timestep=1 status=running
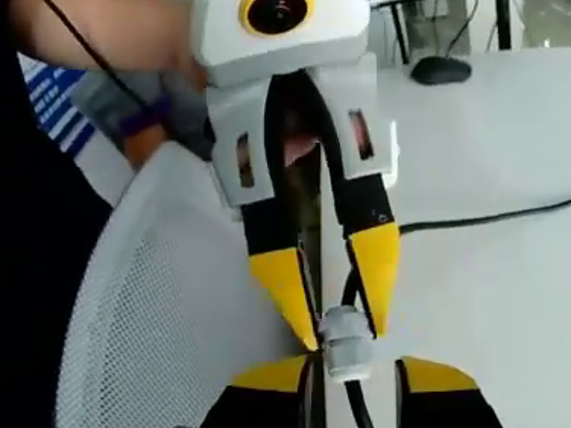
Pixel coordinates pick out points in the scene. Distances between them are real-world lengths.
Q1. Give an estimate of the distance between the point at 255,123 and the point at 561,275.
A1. approx. 10.9 inches

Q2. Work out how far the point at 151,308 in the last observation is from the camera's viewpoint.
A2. approx. 9.7 inches

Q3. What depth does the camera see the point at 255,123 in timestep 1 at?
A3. approx. 5.7 inches

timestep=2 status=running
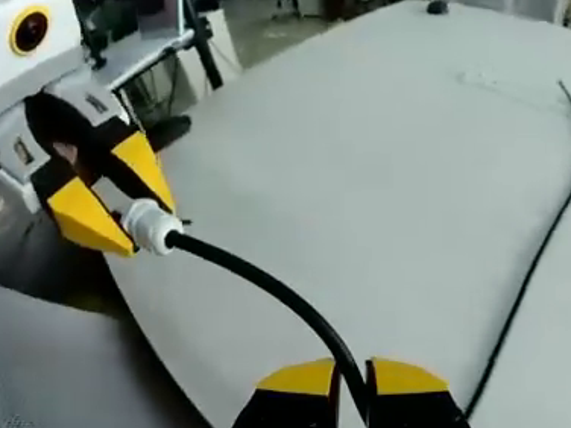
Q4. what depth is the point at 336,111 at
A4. approx. 18.6 inches

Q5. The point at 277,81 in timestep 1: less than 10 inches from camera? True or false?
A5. true

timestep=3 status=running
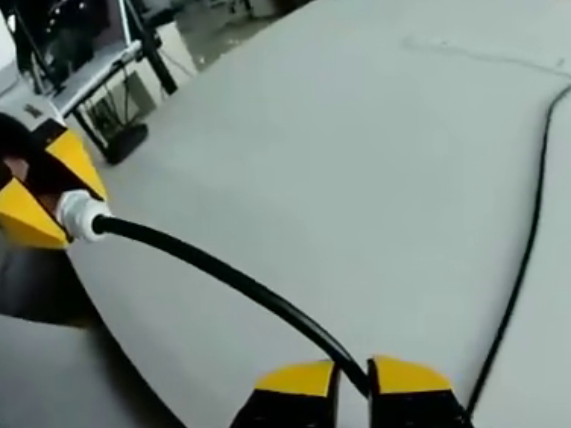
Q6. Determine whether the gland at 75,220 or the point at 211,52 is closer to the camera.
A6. the gland at 75,220

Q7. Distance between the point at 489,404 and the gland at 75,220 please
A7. approx. 9.5 inches

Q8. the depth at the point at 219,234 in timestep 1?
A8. approx. 12.7 inches

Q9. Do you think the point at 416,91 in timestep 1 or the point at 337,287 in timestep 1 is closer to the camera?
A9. the point at 337,287 in timestep 1

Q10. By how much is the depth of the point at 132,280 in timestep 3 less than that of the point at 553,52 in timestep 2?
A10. 5.7 inches

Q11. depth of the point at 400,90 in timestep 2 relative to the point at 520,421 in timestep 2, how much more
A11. approx. 12.8 inches

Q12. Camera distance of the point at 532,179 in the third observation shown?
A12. approx. 9.0 inches

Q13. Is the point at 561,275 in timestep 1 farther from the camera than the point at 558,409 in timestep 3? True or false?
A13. true

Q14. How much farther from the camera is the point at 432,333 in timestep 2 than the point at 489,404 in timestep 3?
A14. 3.0 inches

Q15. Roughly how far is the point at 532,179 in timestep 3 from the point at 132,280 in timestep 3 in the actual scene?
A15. approx. 16.4 inches

